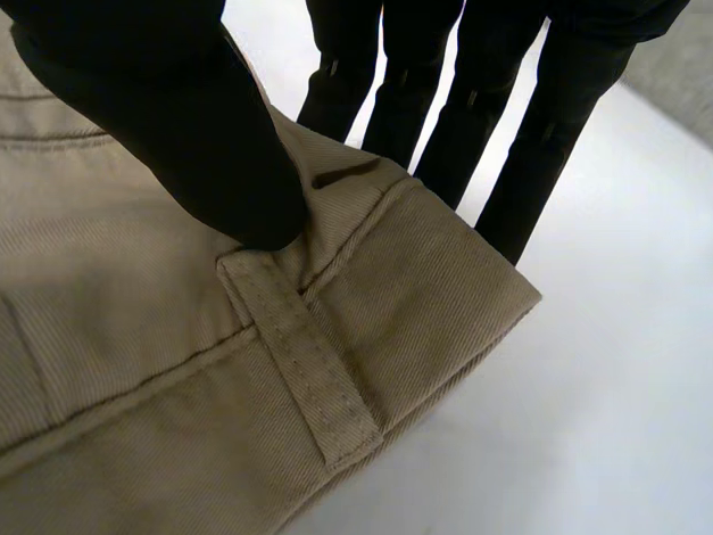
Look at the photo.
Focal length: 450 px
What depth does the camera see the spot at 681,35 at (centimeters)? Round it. around 44 centimeters
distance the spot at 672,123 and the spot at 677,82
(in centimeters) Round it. around 4 centimeters
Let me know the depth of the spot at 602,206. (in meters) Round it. around 0.26 meters
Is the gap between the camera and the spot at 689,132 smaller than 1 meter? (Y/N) Y
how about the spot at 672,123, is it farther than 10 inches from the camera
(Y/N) Y
